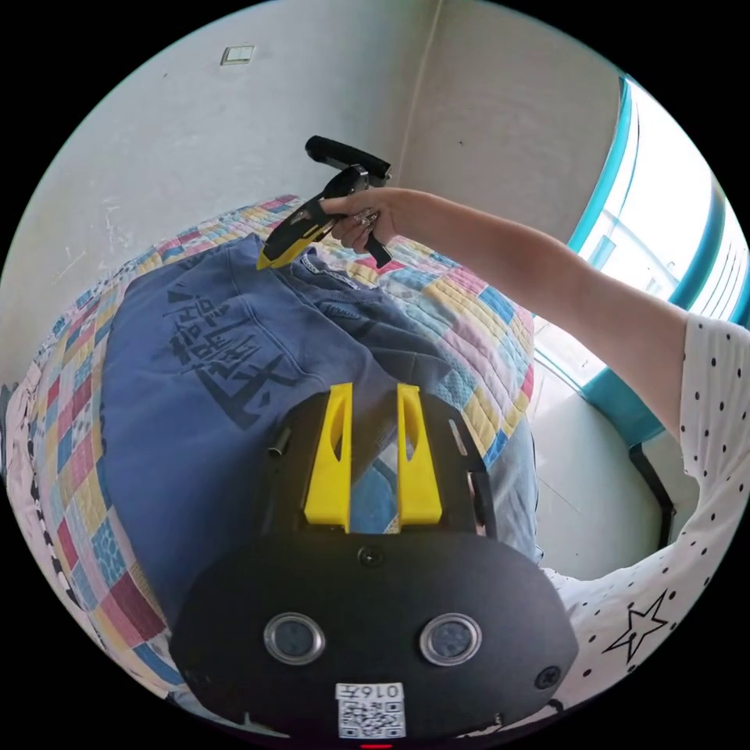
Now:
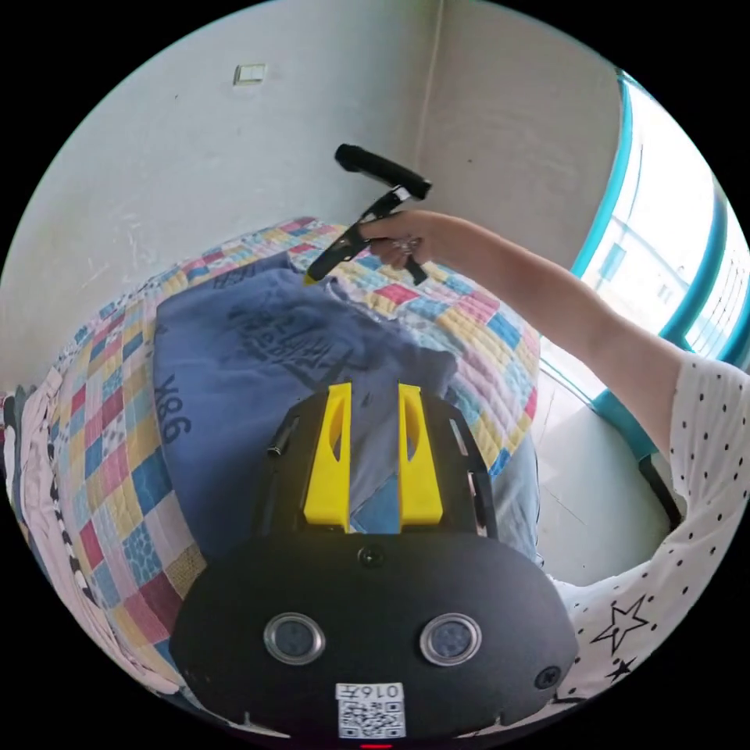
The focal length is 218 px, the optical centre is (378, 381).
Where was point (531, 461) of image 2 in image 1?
[529, 445]
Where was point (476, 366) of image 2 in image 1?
[468, 338]
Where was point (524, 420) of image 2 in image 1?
[521, 400]
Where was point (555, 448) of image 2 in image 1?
[546, 433]
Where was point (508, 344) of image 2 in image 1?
[501, 318]
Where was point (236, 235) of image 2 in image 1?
[214, 215]
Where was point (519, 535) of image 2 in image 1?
[518, 526]
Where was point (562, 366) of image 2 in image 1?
[551, 352]
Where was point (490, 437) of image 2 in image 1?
[485, 417]
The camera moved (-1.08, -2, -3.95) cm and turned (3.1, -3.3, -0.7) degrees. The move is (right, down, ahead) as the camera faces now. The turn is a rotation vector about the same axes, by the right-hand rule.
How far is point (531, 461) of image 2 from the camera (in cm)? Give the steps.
In image 1: (529, 445)
Lens distortion: too large to triangulate
Depth by eye ~ 33.6 cm
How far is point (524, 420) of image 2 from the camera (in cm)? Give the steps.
In image 1: (521, 400)
Lens distortion: too large to triangulate
Depth by eye ~ 31.8 cm
